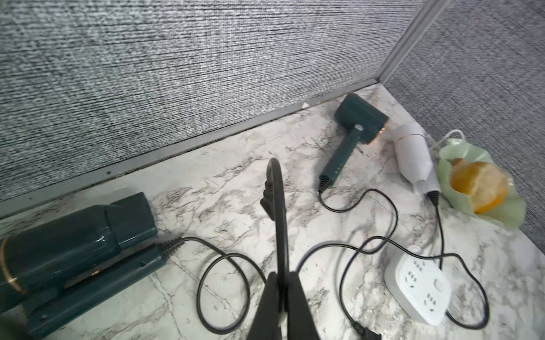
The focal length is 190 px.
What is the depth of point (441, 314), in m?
0.31
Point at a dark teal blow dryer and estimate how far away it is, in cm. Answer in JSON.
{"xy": [364, 121], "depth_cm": 43.0}
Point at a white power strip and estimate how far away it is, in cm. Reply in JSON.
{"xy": [417, 282], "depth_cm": 32.0}
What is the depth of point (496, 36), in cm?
46.3
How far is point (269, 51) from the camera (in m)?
0.35
